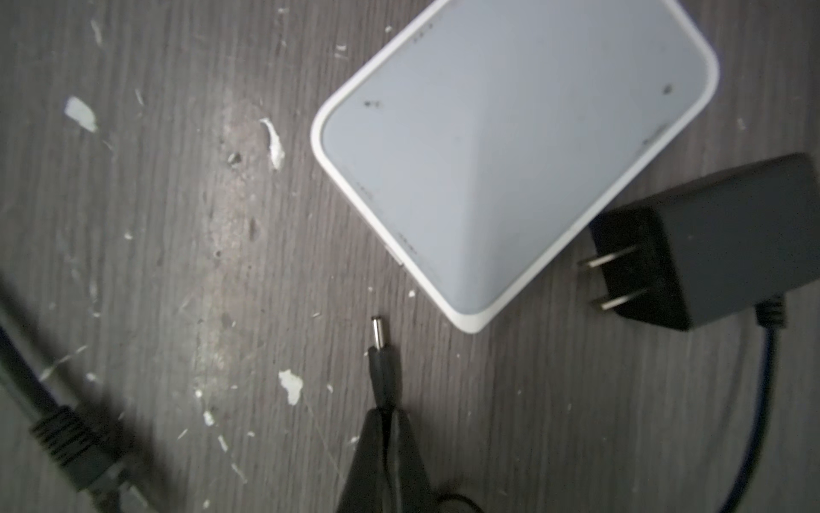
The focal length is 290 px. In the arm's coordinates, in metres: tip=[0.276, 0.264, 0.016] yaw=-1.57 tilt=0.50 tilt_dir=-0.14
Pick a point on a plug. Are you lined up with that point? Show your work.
Plug: at (377, 330)
Spot straight below the gripper: (388, 416)
Gap right in the image ~ -0.004 m
Gap up in the image ~ 0.028 m
Image right, in the arm's axes = (cos(yaw), sin(yaw)) = (cos(-1.57), sin(-1.57)) = (0.001, -1.000)
Image up, in the arm's axes = (-sin(yaw), cos(yaw)) = (1.000, 0.001)
Move = gap right * image right + gap up * image up = -0.004 * (0.001, -1.000) + 0.028 * (1.000, 0.001) = (0.028, 0.004) m
Target = tip + move = (0.276, 0.264) + (0.028, 0.004) = (0.304, 0.268) m
Length of the move = sqrt(0.028**2 + 0.004**2) = 0.028 m
Lined up (within 0.02 m)? 0.028 >= 0.02, so no
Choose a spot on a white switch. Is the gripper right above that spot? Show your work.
White switch: at (510, 142)
Spot straight below the gripper: (388, 416)
Gap right in the image ~ 0.032 m
Gap up in the image ~ 0.080 m
Image right, in the arm's axes = (cos(yaw), sin(yaw)) = (cos(-1.57), sin(-1.57)) = (0.001, -1.000)
Image up, in the arm's axes = (-sin(yaw), cos(yaw)) = (1.000, 0.001)
Move = gap right * image right + gap up * image up = 0.032 * (0.001, -1.000) + 0.080 * (1.000, 0.001) = (0.080, -0.032) m
Target = tip + move = (0.276, 0.264) + (0.080, -0.032) = (0.356, 0.232) m
Length of the move = sqrt(0.080**2 + (-0.032)**2) = 0.086 m
Lined up (within 0.02 m)? 0.086 >= 0.02, so no
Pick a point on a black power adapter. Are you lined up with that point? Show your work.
Black power adapter: at (710, 240)
Spot straight below the gripper: (388, 416)
Gap right in the image ~ 0.087 m
Gap up in the image ~ 0.055 m
Image right, in the arm's axes = (cos(yaw), sin(yaw)) = (cos(-1.57), sin(-1.57)) = (0.001, -1.000)
Image up, in the arm's axes = (-sin(yaw), cos(yaw)) = (1.000, 0.001)
Move = gap right * image right + gap up * image up = 0.087 * (0.001, -1.000) + 0.055 * (1.000, 0.001) = (0.055, -0.087) m
Target = tip + move = (0.276, 0.264) + (0.055, -0.087) = (0.331, 0.177) m
Length of the move = sqrt(0.055**2 + (-0.087)**2) = 0.103 m
Lined up (within 0.02 m)? 0.103 >= 0.02, so no
